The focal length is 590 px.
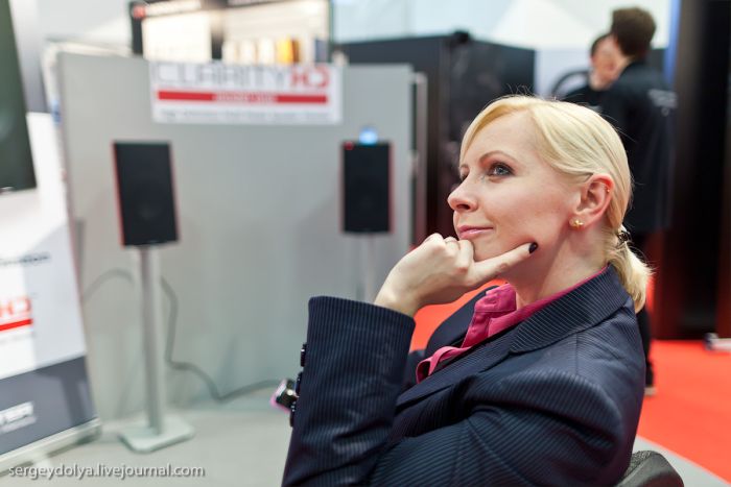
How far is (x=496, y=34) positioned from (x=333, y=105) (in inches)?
198

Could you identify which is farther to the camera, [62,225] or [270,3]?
[270,3]

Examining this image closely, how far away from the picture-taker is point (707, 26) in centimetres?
353

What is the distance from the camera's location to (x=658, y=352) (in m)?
3.61

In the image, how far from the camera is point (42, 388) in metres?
2.27

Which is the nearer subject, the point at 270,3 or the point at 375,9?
the point at 270,3

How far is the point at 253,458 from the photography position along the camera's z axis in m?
2.42

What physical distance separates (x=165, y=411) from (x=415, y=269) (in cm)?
197

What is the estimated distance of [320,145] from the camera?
302 centimetres

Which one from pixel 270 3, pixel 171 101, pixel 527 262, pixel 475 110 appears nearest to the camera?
pixel 527 262

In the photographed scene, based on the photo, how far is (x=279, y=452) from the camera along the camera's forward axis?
8.11 feet

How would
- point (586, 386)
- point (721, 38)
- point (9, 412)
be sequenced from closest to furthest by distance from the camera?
point (586, 386) < point (9, 412) < point (721, 38)

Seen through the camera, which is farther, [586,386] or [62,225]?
[62,225]

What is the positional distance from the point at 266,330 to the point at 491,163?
222cm

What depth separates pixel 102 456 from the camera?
2.39m

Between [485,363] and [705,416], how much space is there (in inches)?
91.7

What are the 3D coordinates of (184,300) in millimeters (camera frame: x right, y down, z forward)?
(-874, 277, 2844)

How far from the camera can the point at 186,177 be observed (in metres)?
2.76

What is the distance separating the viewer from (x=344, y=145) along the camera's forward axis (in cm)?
280

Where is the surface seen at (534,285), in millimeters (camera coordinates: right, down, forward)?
(329, 82, 1151)

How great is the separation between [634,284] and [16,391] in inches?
83.7

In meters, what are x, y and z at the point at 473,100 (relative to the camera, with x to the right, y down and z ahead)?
(1.05, -1.40, 5.75)

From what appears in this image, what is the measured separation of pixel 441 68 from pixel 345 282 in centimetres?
304
